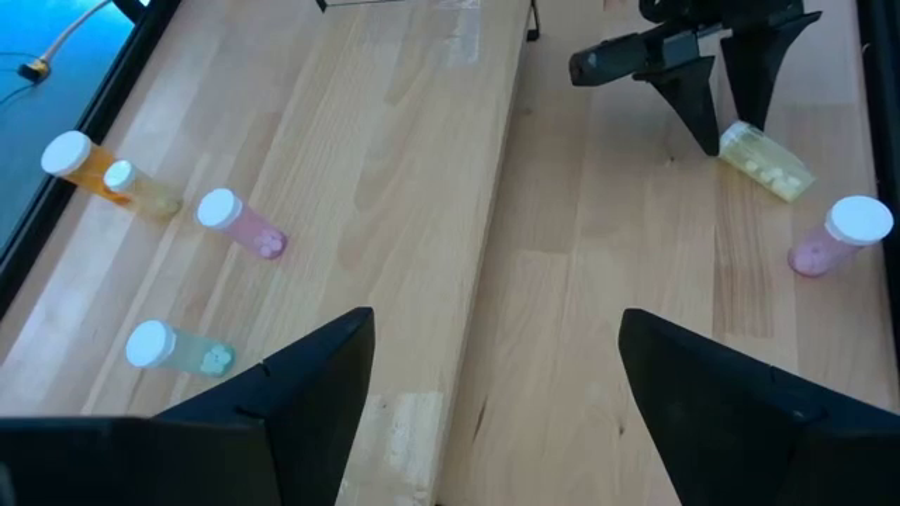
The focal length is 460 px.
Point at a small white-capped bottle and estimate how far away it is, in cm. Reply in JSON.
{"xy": [166, 349], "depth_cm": 25.8}
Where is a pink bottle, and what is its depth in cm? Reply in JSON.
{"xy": [227, 215], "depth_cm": 28.3}
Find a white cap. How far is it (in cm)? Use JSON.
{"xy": [861, 218], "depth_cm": 23.7}
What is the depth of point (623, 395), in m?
0.287
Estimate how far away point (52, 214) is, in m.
0.474
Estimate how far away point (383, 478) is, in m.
0.258
